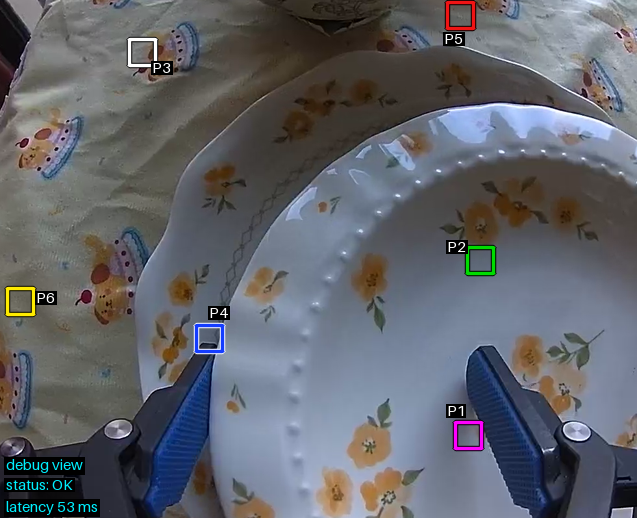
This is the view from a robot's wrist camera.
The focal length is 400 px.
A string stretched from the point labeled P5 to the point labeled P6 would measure 0.264m.
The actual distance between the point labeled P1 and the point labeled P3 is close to 0.226m.
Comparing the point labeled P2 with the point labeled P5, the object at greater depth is the point labeled P5.
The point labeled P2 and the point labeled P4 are 0.091m apart.
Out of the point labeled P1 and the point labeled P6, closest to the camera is the point labeled P1.
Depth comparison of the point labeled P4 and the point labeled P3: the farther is the point labeled P3.
